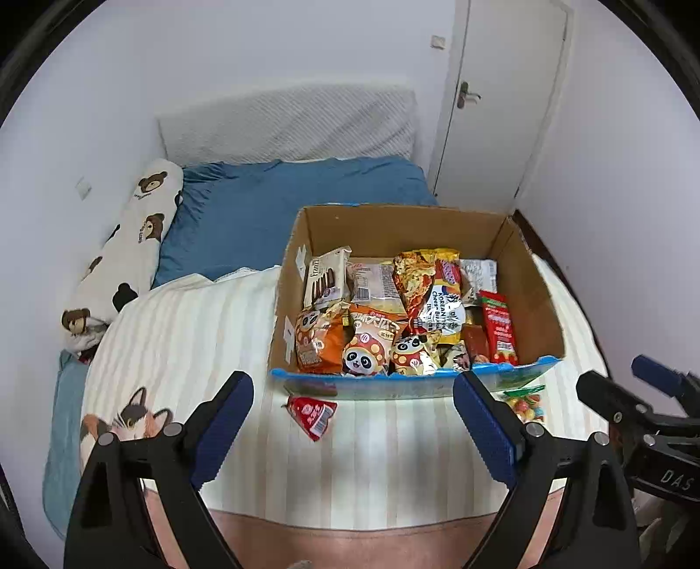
Query: Is the bear-print pillow at (127, 254) at less than 30 centimetres from the camera? Write 1 for yes and 0 for no.
Result: 0
Query: distance the open cardboard box at (533, 280) and the small red packet at (313, 414)
[cm] Tell me briefly.
Result: roughly 34 centimetres
Query: How far is the small red packet at (313, 414) from where the picture was taken? [cm] Tell me briefly.
Result: Approximately 30 centimetres.
Query: I need to know which of the white headboard at (288, 122) and the open cardboard box at (533, 280) is farther from the camera. Answer in a sentence.
Result: I think the white headboard.
Query: So how far away from us is pixel (227, 239) in this picture? [cm] Tell me briefly.
Result: 96 centimetres or so.
Query: Camera distance of pixel (457, 177)? [cm] Answer in a sentence.
Result: The camera is 173 centimetres from pixel (457, 177).
